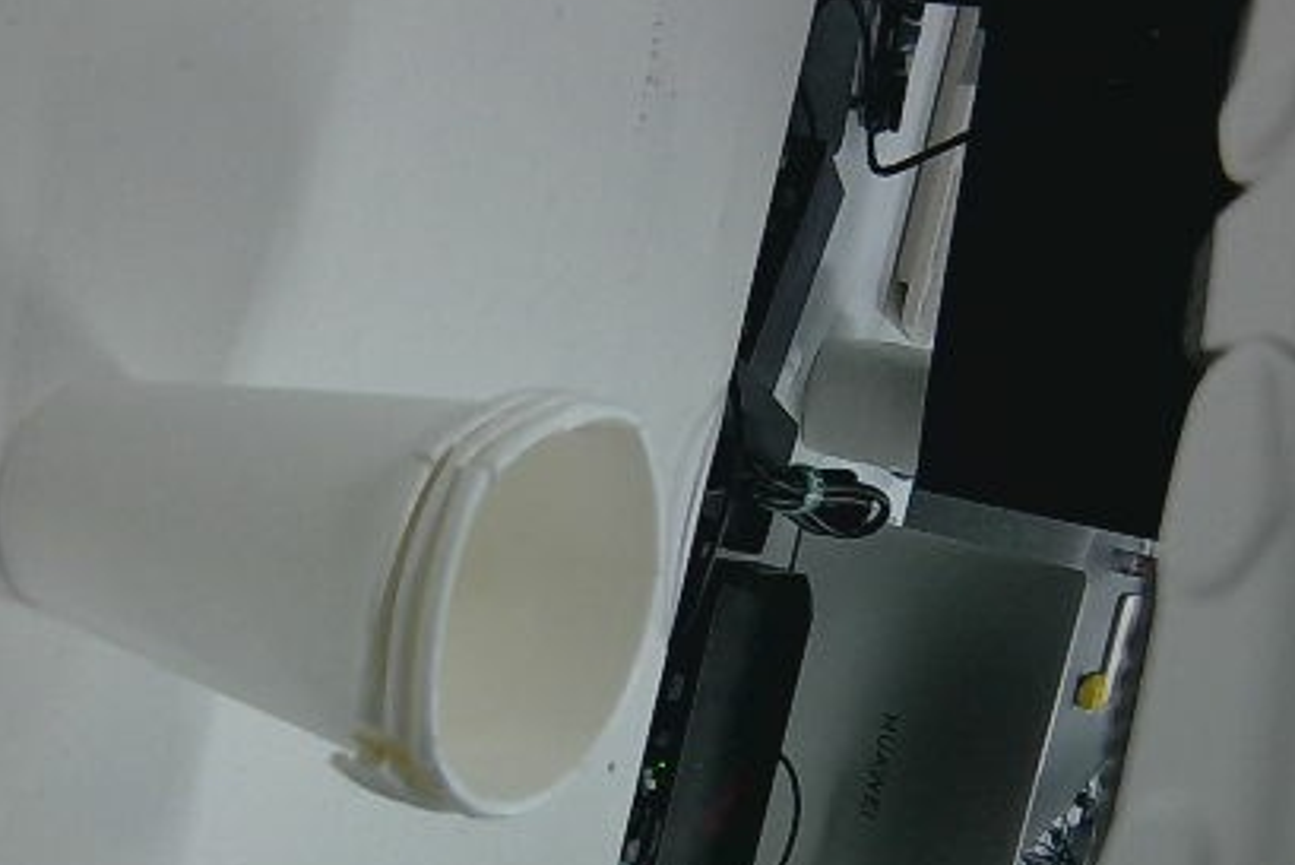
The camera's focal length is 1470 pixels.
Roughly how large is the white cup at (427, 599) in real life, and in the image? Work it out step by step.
Actual size ≈ 13.6 cm
Edges: (8, 585), (654, 608)
Apparent size = sqrt((654 - 8)^2 + (608 - 585)^2) = 646 px
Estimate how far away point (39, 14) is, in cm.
27.9
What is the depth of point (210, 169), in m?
0.329
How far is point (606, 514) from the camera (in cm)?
28.3
